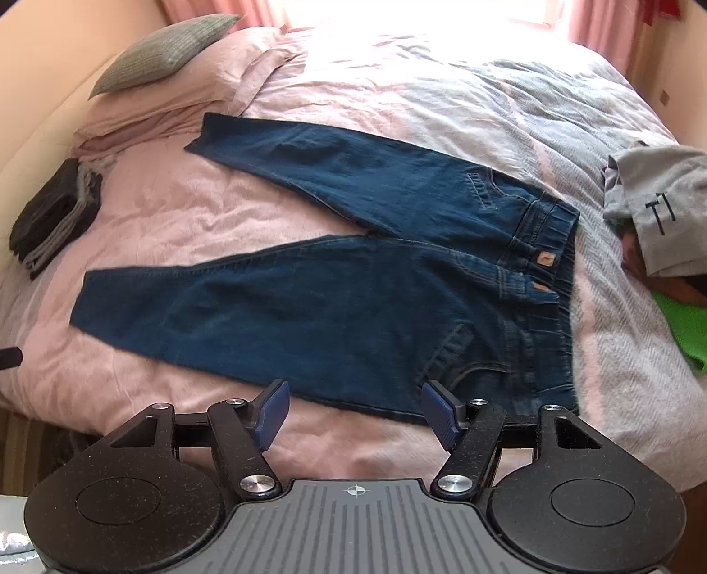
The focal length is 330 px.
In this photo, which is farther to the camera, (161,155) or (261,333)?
(161,155)

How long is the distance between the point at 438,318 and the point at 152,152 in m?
0.915

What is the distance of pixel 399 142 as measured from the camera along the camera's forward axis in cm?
62.0

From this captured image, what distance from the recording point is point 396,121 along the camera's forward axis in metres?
0.677

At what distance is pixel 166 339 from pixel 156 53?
0.830 metres

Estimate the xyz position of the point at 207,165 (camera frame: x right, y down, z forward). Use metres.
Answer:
(-0.340, -0.288, 0.705)

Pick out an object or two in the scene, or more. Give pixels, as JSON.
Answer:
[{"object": "grey garment", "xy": [659, 206]}]

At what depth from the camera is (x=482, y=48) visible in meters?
0.862

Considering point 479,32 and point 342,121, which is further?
point 479,32

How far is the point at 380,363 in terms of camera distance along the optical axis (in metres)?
0.396

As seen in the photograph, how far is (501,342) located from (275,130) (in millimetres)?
662

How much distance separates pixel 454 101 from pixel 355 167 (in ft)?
1.076

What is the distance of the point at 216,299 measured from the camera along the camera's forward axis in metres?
0.480

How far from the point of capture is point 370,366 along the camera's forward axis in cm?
39.7

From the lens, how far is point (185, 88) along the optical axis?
749mm

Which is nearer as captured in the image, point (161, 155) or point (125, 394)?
point (125, 394)

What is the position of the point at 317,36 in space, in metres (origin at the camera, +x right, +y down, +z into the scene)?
(-0.140, -0.994, 1.059)

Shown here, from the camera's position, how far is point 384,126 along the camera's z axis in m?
0.677
